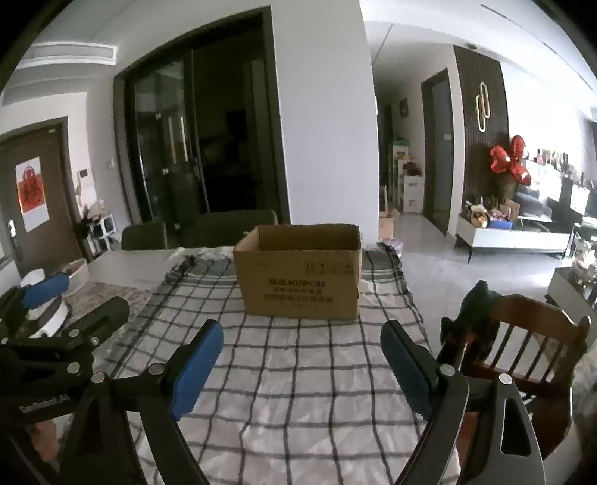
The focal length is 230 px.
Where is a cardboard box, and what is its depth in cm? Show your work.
Position in the image: (293, 271)
Opposite edges: (236, 271), (360, 271)
Size in the image = 360 - 236 = 124 px
Actual size ≈ 22.5 cm
Depth = focal length * actual size / size in the image = 230 * 22.5 / 124 = 41.7 cm
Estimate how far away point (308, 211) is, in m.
1.50
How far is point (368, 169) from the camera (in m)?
1.32
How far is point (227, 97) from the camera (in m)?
1.33
